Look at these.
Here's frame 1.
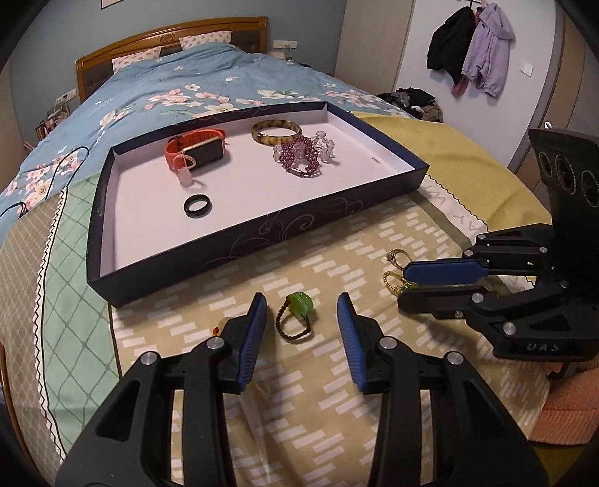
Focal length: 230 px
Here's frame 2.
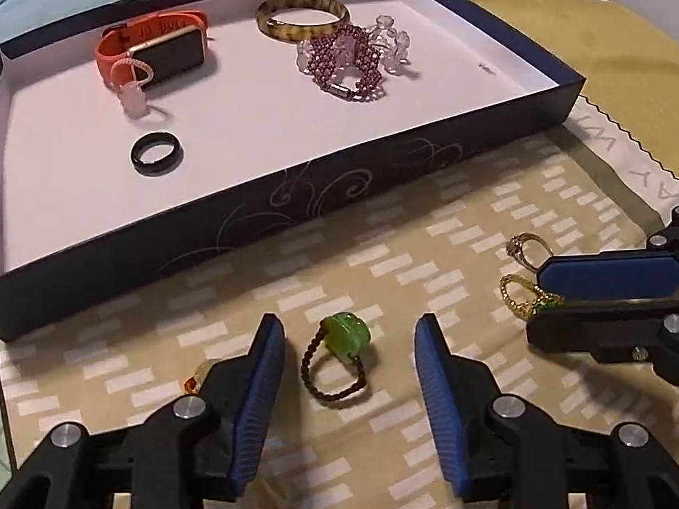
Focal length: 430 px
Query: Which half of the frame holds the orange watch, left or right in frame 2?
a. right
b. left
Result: b
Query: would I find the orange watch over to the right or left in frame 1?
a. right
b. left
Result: b
